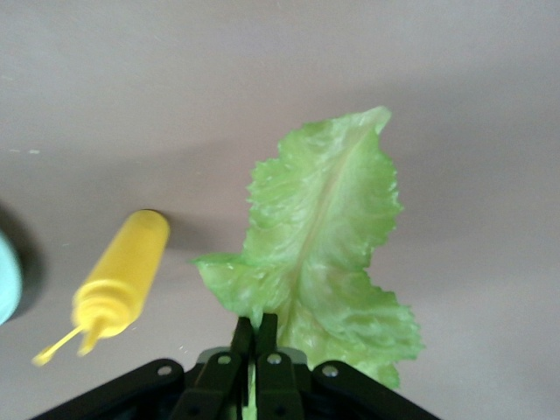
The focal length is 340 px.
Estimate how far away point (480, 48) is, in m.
0.334
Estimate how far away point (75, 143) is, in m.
0.339
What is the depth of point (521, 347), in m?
0.518
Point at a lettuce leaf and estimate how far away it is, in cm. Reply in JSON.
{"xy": [325, 206], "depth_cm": 16.7}
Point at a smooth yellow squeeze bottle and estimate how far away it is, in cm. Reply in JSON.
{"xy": [109, 299], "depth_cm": 24.6}
